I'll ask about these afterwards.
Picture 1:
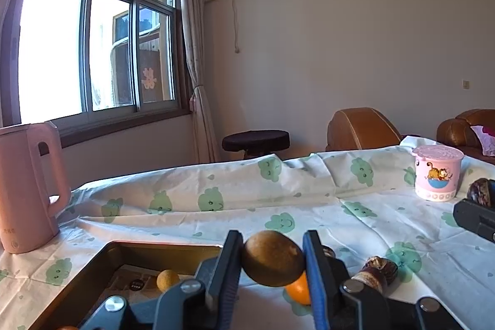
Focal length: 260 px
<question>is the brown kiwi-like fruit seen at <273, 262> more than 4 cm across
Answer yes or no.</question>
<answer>no</answer>
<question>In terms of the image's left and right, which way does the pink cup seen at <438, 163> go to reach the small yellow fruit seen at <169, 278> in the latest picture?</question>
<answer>left</answer>
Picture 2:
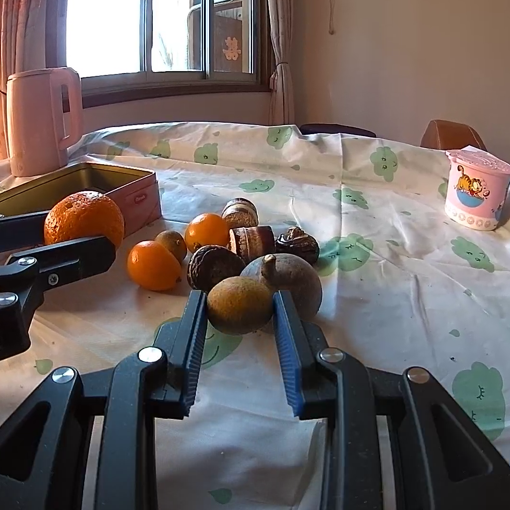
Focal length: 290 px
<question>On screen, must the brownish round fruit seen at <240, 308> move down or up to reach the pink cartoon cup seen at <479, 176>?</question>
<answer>up</answer>
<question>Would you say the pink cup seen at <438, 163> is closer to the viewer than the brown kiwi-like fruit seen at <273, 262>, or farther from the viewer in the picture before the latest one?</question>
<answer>farther</answer>
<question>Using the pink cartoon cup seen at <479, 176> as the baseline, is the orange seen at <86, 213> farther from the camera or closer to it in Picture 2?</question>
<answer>closer</answer>
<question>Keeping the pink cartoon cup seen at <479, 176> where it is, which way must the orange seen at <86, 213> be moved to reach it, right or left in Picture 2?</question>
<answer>right</answer>
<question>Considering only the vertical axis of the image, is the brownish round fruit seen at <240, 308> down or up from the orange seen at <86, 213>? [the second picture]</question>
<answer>down</answer>
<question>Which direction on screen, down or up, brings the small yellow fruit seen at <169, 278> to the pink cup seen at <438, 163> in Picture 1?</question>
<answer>up</answer>
